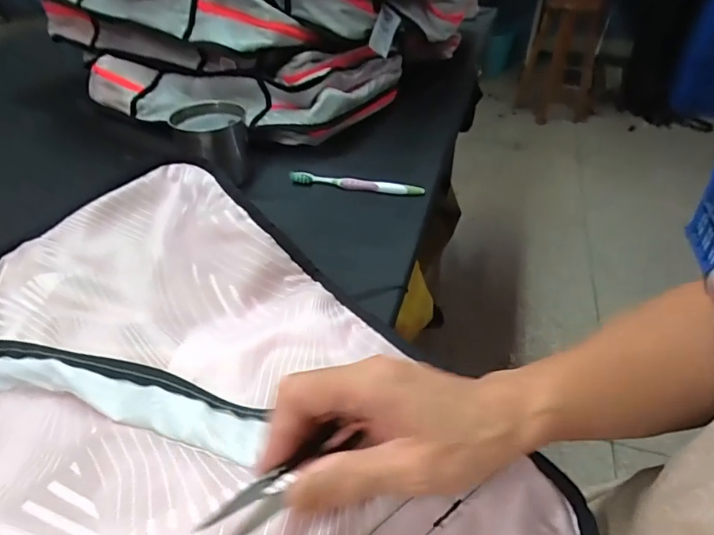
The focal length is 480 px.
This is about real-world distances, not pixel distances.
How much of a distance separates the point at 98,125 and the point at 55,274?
54.6cm

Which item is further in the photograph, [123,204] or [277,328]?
[123,204]

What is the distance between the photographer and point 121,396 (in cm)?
32.2

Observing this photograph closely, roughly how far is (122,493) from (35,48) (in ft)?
3.106

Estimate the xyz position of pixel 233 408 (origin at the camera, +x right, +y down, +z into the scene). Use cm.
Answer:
(-8.5, 9.7, 32.8)

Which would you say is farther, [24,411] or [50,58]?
[50,58]

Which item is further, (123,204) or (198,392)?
(123,204)

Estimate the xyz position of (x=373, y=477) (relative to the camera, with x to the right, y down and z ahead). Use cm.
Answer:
(0.7, 9.4, 21.3)

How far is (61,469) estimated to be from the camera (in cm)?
28.8

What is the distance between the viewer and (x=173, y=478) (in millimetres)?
271

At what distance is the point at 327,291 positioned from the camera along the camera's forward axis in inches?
16.10

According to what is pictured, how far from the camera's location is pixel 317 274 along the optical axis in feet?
1.390

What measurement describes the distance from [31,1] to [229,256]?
76.6cm

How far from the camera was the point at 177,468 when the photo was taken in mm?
276

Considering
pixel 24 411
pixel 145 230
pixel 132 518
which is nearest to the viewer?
pixel 132 518

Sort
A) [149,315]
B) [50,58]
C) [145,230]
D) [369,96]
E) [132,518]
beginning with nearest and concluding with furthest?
[132,518], [149,315], [145,230], [369,96], [50,58]

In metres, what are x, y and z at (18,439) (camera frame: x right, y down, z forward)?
(-0.221, 0.112, 0.311)

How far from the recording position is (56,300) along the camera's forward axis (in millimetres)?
411

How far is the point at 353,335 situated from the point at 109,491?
7.36 inches

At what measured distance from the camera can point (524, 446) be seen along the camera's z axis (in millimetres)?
234

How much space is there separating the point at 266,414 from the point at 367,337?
0.319 ft

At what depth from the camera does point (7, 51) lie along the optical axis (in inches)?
35.05

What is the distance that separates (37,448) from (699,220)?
2.022 meters
